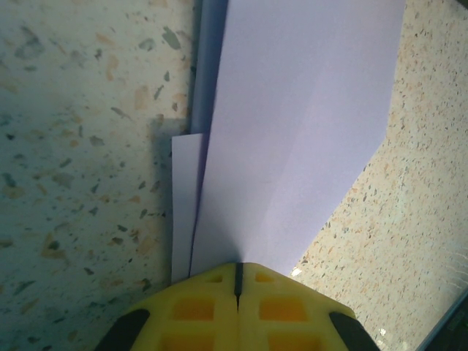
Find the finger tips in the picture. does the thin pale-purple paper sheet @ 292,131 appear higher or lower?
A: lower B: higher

B

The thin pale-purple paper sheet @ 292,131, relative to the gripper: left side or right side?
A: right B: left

A

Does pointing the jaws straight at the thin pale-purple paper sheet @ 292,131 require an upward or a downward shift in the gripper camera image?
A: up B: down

A

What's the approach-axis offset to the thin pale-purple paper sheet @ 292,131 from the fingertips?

19 mm

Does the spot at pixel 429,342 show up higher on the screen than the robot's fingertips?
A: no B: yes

A

